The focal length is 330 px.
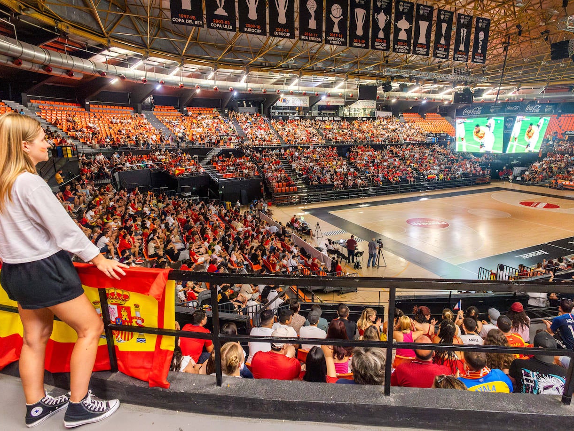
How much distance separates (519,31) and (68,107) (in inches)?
1057

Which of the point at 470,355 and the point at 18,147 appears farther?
the point at 470,355

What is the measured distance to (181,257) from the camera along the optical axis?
8100mm

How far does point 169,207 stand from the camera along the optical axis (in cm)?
1342

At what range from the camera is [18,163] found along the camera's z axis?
5.30 ft

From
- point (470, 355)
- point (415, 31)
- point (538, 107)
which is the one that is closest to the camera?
point (470, 355)

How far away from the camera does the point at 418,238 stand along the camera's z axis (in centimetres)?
1452

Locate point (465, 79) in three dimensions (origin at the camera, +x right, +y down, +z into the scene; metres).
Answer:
(11.99, -9.12, 22.28)

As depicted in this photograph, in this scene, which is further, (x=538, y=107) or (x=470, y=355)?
(x=538, y=107)

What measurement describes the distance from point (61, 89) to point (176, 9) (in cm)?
2132

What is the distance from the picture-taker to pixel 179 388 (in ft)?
6.77

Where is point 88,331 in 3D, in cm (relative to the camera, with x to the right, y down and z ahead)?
(-110, 64, 185)

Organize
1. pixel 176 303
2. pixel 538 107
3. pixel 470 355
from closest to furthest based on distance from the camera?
pixel 470 355
pixel 176 303
pixel 538 107

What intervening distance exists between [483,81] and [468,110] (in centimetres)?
844

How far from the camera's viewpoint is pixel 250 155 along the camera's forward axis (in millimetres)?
25655

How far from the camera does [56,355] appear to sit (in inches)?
88.0

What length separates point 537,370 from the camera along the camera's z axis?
2.44 m

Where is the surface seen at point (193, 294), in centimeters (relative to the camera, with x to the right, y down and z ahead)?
(-181, 153, 646)

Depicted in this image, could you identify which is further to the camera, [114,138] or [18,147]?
[114,138]

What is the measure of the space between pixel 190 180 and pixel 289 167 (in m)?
8.64

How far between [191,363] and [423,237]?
13.7m

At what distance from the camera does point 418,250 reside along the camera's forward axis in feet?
43.1

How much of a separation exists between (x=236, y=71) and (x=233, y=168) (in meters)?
9.59
